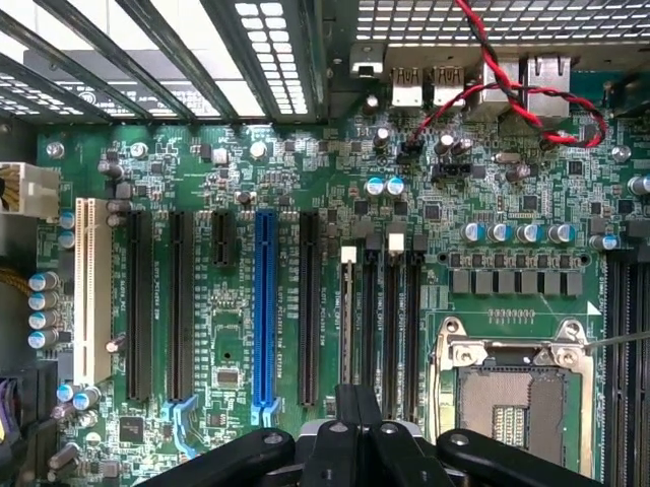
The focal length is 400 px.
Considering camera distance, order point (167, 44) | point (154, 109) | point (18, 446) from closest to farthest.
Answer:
point (167, 44) → point (18, 446) → point (154, 109)

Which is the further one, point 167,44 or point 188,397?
point 188,397

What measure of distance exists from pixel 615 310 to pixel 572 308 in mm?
18

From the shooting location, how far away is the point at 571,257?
187mm

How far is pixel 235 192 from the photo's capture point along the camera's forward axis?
19.3 cm

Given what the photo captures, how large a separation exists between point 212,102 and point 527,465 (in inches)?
6.44

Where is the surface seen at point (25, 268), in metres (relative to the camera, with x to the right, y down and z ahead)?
(-0.145, 0.010, 0.192)

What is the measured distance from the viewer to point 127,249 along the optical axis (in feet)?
0.628

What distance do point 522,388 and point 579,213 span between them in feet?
0.285

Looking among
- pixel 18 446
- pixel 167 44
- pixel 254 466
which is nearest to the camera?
pixel 254 466

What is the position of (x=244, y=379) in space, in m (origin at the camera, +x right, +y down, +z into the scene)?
(-0.039, 0.064, 0.194)

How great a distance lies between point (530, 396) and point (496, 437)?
0.084 feet

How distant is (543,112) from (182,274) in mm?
170

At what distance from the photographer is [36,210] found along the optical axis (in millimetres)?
180

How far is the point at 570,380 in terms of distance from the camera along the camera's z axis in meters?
0.187

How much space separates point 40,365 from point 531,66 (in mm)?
255

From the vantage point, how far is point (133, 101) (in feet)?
0.556

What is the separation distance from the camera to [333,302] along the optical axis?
192mm

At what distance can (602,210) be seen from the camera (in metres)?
0.187

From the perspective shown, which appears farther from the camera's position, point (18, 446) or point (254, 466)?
point (18, 446)

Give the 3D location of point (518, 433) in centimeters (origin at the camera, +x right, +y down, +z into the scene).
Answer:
(9.2, 8.8, 18.8)

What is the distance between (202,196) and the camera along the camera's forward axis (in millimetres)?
194

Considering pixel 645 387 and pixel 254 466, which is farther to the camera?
pixel 645 387
